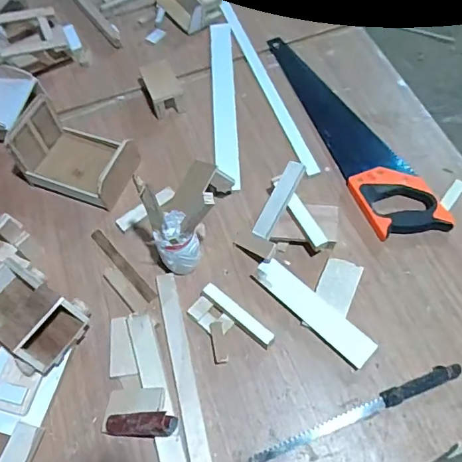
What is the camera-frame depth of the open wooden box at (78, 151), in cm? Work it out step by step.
Edge pixels: (13, 126), (126, 186)
Physical span parallel to the image plane ≈ 22.1 cm
Apparent span = √((126 − 13)² + (186 − 126)²) = 128 px
Focal length ≈ 470 px
Depth = focal length × physical span ÷ apparent span = 470 × 22.1 ÷ 128 = 81.1 cm
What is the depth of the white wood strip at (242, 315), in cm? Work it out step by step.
Edge pixels: (204, 286), (271, 343)
Physical span parallel to the image plane ≈ 12.9 cm
Apparent span = √((271 − 204)² + (343 − 286)²) = 88 px
Depth = focal length × physical span ÷ apparent span = 470 × 12.9 ÷ 88 = 68.9 cm
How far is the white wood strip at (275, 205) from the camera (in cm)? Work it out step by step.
Edge pixels: (299, 162), (258, 236)
Physical span parallel to the image plane ≈ 13.2 cm
Apparent span = √((299 − 258)² + (236 − 162)²) = 85 px
Depth = focal length × physical span ÷ apparent span = 470 × 13.2 ÷ 85 = 73.0 cm
